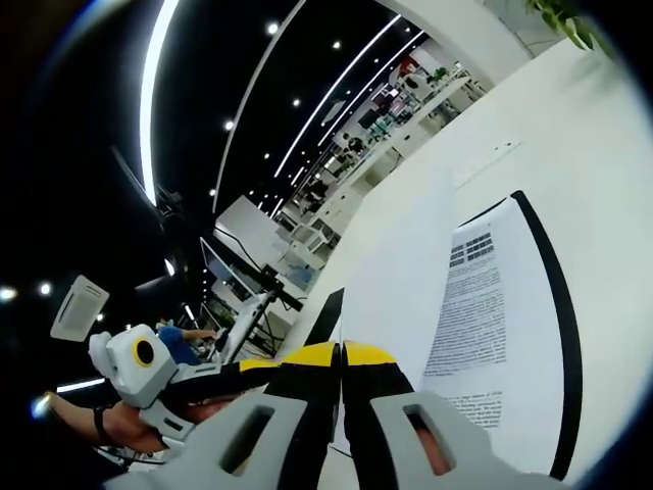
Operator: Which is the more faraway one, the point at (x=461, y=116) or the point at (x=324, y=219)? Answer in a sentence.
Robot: The point at (x=324, y=219) is the farther one.
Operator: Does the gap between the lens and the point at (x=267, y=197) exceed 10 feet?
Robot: yes
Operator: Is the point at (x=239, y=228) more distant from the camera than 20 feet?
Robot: no
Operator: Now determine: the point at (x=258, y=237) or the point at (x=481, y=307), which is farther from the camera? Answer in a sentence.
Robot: It would be the point at (x=258, y=237).
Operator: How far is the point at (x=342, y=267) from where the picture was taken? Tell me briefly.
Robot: About 2.1 feet.
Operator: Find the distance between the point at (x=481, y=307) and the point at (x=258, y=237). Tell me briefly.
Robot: Close to 15.7 feet.
